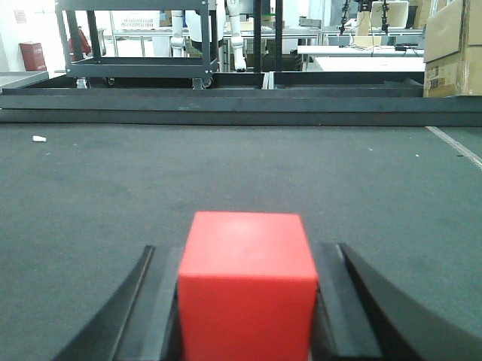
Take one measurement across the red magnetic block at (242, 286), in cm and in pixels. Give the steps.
True size ≈ 3.3 cm
Endpoints: (178, 286), (316, 286)
Apparent size = 316 - 178 = 138 px
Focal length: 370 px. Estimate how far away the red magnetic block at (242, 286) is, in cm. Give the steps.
Depth = focal length * true size / apparent size = 370 * 3.3 / 138 = 8.8 cm
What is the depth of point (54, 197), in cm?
65.1
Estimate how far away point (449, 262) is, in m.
0.474
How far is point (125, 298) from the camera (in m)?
0.088
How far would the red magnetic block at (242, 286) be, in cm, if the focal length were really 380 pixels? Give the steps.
Depth = focal length * true size / apparent size = 380 * 3.3 / 138 = 9.1 cm
